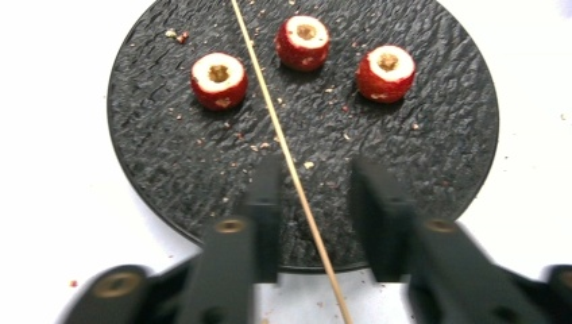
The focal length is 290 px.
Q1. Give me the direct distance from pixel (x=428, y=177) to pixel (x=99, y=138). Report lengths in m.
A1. 0.178 metres.

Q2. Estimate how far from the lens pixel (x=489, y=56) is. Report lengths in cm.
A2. 20.1 centimetres.

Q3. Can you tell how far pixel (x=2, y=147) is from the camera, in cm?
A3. 16.0 centimetres.

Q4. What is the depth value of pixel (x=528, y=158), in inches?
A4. 6.6 inches.

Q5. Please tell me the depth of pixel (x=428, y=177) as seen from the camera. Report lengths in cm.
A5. 14.3 centimetres.

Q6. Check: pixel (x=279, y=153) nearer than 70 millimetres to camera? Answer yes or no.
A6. No.

